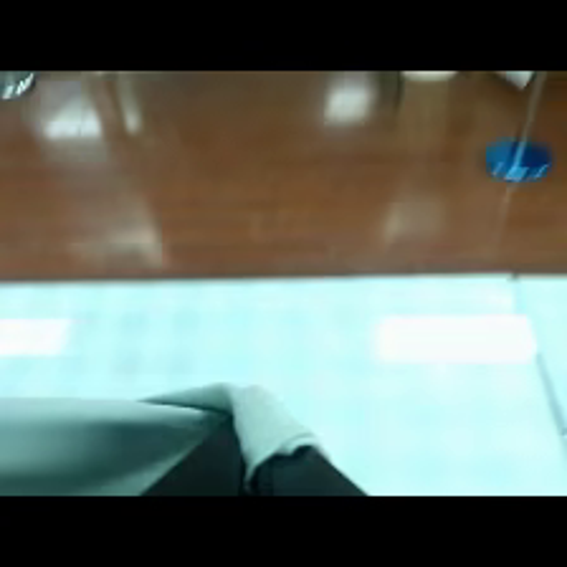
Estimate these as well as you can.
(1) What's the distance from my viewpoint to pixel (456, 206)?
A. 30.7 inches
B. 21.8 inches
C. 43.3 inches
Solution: A. 30.7 inches
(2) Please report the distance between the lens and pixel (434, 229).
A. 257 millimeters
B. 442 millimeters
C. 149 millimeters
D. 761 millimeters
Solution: D. 761 millimeters
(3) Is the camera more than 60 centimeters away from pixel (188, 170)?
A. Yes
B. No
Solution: A. Yes
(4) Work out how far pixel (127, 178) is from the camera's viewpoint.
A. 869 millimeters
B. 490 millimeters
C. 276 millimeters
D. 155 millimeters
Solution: A. 869 millimeters
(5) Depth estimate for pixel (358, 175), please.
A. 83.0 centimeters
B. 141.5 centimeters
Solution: A. 83.0 centimeters
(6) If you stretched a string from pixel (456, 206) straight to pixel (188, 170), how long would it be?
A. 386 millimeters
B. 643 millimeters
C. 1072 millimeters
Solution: A. 386 millimeters
